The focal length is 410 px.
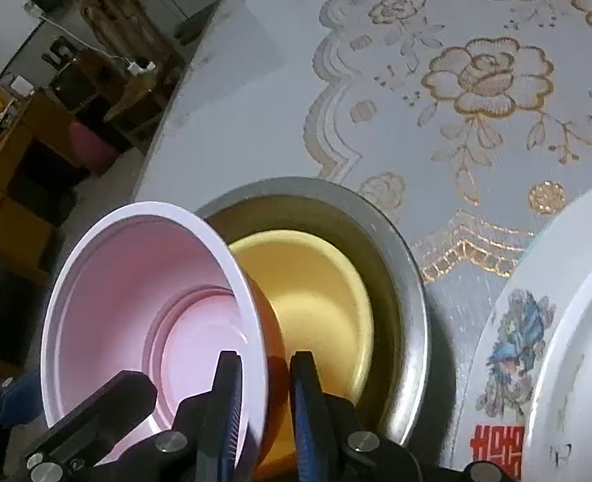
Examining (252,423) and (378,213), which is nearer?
(252,423)

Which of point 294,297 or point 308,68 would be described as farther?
point 308,68

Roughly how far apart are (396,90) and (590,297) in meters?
0.20

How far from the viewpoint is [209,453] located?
2.82 inches

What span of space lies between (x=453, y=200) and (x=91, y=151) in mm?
2707

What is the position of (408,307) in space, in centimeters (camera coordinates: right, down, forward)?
(3.8, 2.2, 13.2)

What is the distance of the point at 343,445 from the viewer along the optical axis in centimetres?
7.5

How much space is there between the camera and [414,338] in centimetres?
12.6

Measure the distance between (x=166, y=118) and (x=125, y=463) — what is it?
0.45 meters

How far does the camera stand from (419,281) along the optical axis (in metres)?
0.14

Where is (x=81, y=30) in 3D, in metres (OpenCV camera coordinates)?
(-1.260, -1.292, 1.951)

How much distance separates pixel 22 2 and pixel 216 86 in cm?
242.3

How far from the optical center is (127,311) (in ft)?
0.53

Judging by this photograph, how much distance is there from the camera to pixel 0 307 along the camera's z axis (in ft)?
6.34

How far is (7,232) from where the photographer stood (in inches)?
81.10

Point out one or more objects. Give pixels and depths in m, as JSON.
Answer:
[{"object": "yellow bowl", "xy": [318, 303], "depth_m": 0.184}]

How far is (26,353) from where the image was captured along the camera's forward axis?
205.1 centimetres

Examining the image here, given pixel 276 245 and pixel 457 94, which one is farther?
pixel 457 94
